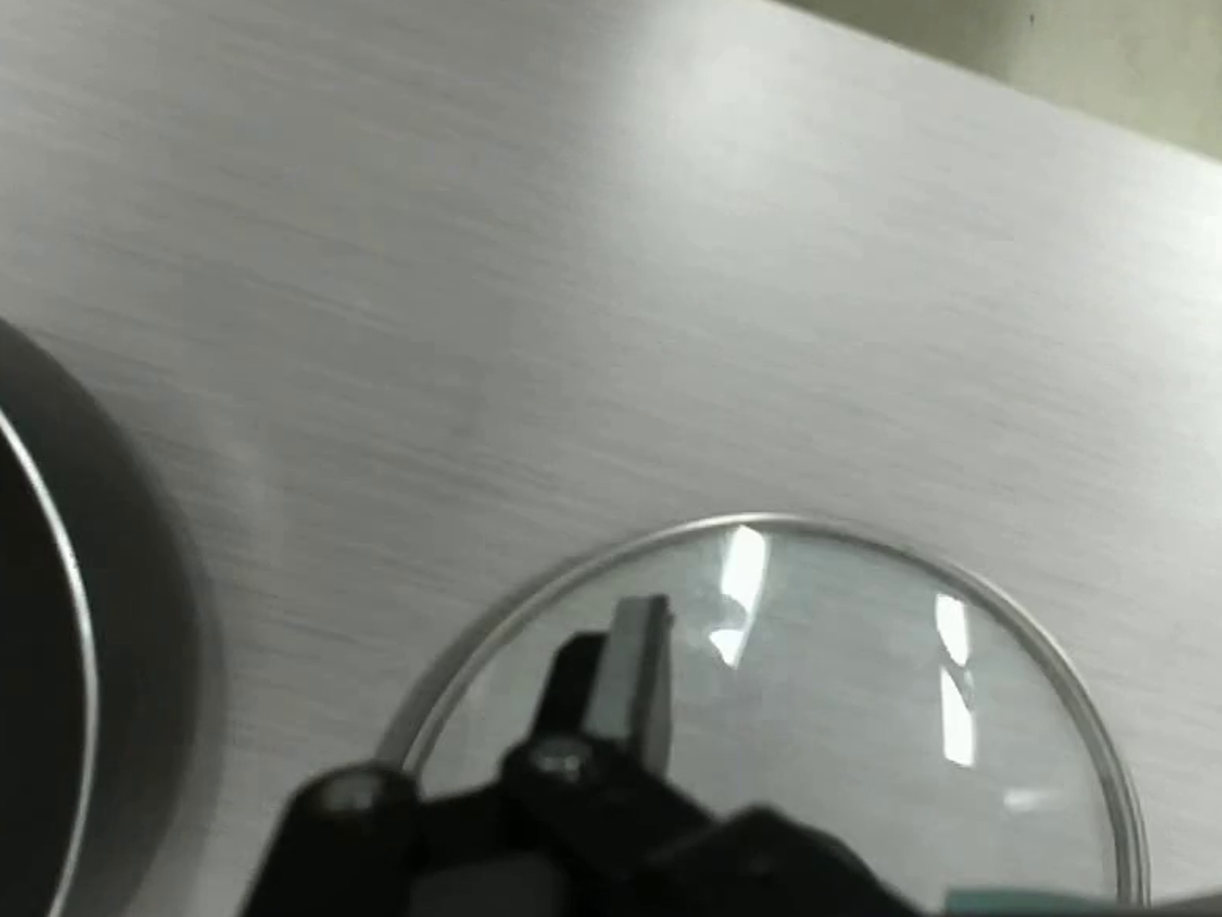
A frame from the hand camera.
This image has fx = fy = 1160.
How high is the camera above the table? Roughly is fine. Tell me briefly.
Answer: The lens's height over the table is 15 inches.
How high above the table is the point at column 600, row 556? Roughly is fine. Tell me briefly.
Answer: Relative to the table, the height of the point at column 600, row 556 is 0 inches.
